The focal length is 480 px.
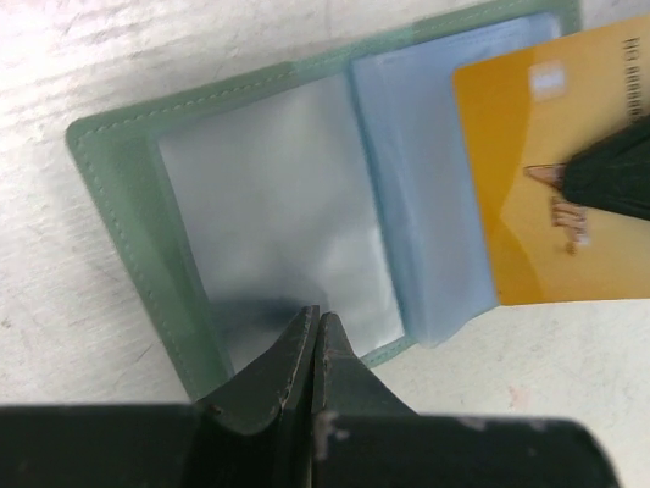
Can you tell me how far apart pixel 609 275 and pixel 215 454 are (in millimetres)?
151

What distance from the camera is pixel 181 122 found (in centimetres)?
13.4

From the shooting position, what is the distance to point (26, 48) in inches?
4.69

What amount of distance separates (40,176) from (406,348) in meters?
0.129

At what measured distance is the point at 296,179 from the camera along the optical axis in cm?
14.7

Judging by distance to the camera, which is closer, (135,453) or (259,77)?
(135,453)

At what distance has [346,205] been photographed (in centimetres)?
15.4

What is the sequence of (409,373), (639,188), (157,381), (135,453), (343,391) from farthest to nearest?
(409,373), (157,381), (639,188), (343,391), (135,453)

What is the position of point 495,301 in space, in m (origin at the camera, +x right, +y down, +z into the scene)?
(0.062, 0.021, 0.173)

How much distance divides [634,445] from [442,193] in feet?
0.623

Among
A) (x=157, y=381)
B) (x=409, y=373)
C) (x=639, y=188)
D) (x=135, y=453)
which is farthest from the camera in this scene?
(x=409, y=373)

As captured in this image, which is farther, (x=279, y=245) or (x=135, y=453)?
(x=279, y=245)

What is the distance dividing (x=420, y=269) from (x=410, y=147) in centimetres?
4.0

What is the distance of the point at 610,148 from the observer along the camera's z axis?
0.431 feet

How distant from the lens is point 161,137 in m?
0.133

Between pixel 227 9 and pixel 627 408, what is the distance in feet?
0.803

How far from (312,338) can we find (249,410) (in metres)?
0.044

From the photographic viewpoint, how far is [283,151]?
0.144 m

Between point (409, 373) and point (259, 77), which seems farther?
point (409, 373)

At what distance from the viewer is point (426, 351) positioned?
0.180 m

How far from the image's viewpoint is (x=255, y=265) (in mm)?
150

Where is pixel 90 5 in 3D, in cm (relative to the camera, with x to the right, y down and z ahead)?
(-5.8, -5.9, 12.1)

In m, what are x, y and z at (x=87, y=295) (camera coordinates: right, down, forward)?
(-0.068, 0.015, 0.138)
